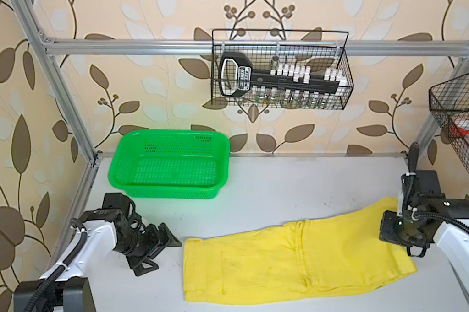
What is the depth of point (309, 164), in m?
1.206
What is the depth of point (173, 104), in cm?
109.7
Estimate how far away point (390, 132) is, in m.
1.192
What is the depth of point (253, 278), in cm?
91.6
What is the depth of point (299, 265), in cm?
94.5
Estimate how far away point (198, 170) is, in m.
1.183
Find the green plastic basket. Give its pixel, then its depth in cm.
(148, 163), 120.5 cm
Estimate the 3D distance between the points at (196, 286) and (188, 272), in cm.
4.7
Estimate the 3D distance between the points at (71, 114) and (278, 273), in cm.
83.0
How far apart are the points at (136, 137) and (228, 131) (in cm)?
31.6
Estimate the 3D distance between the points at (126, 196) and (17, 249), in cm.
34.3
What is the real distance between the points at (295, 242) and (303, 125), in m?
0.419
